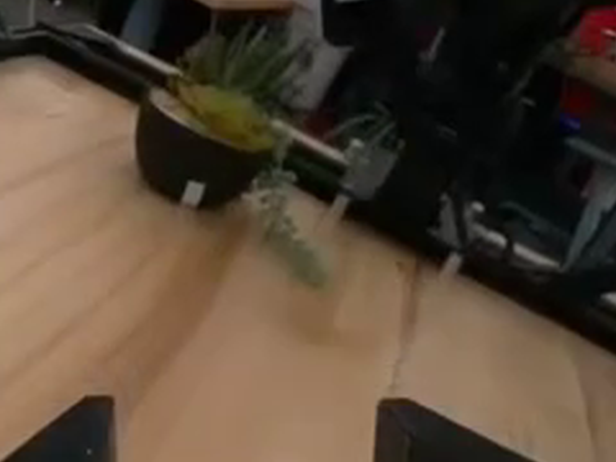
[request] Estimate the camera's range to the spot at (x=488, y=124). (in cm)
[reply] 70.5
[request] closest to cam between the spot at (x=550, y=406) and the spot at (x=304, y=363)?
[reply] spot at (x=304, y=363)
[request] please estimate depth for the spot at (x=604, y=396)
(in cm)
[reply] 65.2
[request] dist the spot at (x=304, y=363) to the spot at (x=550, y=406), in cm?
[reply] 20.5
